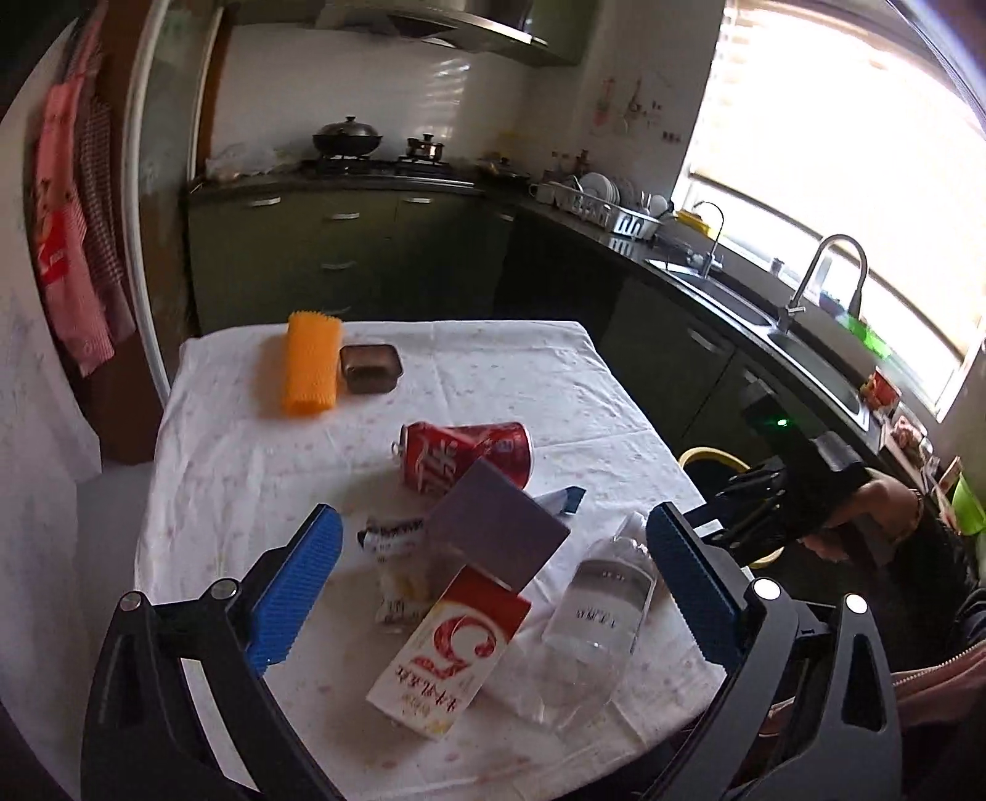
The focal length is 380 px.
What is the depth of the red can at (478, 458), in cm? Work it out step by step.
Physical span ≈ 10.6 cm
Edge pixels: (401, 458), (531, 458)
Apparent span = 531 − 401 = 130 px
Distance from the camera = focal length × physical span ÷ apparent span = 380 × 10.6 ÷ 130 = 31.0 cm
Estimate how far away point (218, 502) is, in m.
0.26
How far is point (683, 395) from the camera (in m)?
0.92
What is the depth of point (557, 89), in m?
1.48
